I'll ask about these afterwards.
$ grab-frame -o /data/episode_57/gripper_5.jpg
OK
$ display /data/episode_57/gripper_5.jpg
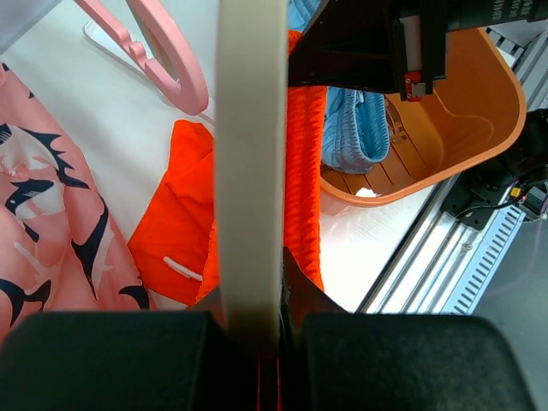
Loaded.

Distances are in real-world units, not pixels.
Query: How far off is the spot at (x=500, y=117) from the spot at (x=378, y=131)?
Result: Approximately 14.7 cm.
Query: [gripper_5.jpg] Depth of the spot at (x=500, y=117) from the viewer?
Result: Approximately 40.1 cm.
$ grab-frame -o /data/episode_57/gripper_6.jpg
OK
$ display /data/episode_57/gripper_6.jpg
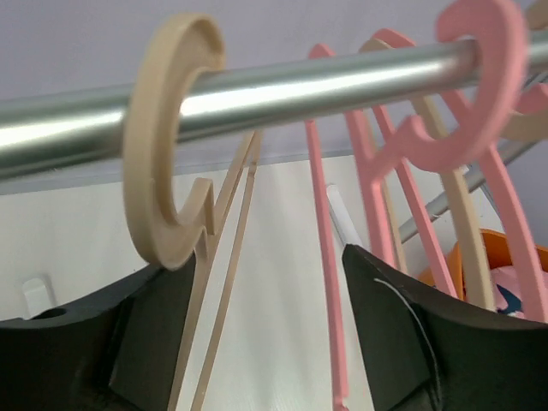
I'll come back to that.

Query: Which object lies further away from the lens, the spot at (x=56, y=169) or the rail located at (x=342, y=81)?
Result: The rail located at (x=342, y=81).
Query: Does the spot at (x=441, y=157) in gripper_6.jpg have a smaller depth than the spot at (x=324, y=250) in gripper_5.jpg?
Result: Yes.
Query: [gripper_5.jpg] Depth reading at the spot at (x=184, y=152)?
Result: Approximately 51.0 cm.
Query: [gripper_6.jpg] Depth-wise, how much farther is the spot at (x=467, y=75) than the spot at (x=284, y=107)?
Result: Approximately 3.1 cm.
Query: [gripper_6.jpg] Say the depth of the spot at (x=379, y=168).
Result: Approximately 21.2 cm.
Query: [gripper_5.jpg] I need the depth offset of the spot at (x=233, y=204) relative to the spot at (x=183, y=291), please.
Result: Approximately -42.3 cm.
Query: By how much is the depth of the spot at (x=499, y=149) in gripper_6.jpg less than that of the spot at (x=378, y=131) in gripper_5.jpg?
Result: 14.0 cm.
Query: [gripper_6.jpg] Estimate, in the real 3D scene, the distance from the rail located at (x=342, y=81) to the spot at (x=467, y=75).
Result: Approximately 6.2 cm.
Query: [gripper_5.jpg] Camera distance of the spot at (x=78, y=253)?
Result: Approximately 36.8 cm.
